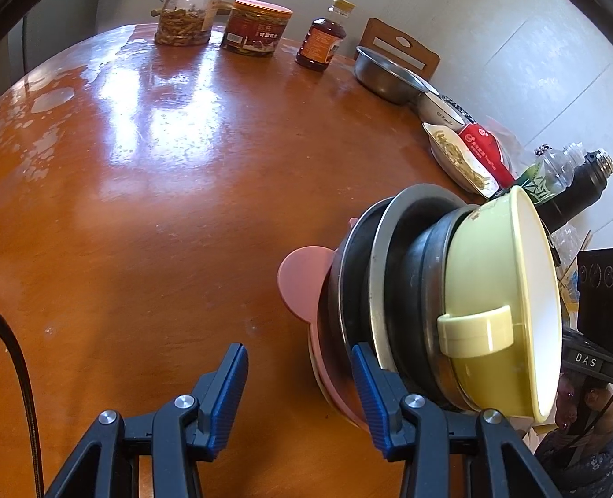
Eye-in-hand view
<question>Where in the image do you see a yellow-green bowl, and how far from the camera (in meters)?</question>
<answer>(481, 271), 0.089 metres</answer>
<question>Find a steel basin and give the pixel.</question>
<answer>(387, 75)</answer>
